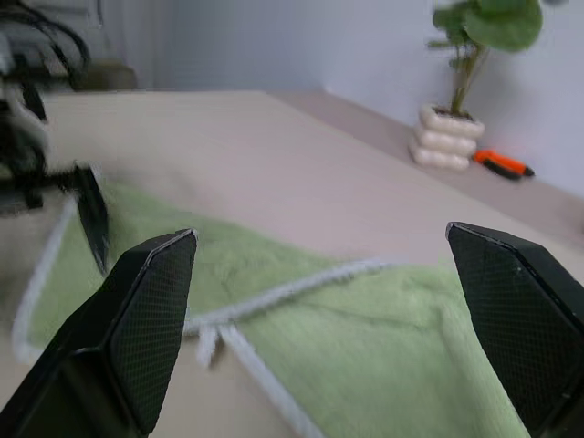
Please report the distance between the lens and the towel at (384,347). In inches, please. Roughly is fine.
9 in
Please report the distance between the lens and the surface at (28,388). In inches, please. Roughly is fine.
2 in
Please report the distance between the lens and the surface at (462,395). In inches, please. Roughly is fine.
8 in
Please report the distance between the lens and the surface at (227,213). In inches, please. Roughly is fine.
14 in
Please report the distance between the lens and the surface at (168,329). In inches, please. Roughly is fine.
3 in
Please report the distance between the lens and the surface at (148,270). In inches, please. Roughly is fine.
3 in
